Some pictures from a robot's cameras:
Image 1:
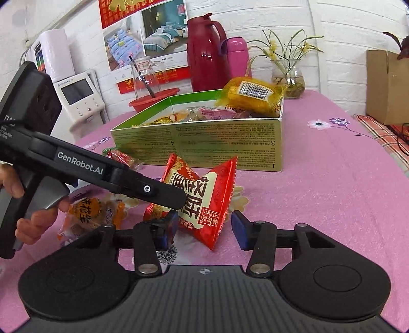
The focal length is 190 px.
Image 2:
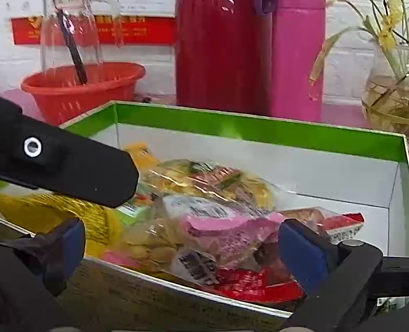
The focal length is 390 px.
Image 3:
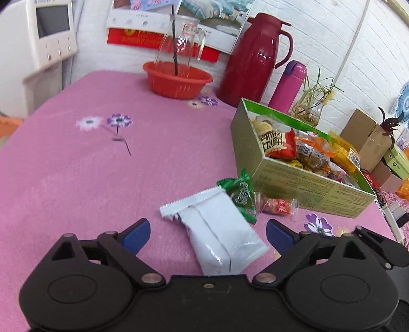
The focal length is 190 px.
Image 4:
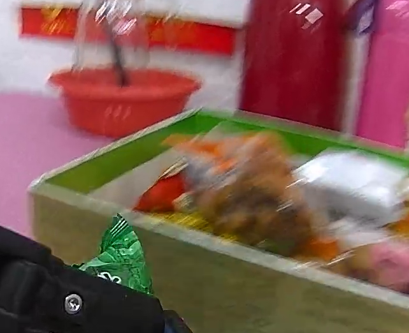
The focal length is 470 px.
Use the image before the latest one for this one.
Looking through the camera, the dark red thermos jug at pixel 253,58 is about 45.3cm away.
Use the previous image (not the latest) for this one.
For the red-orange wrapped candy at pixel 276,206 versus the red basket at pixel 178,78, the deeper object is the red basket.
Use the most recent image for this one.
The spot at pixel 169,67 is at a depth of 66.7cm.
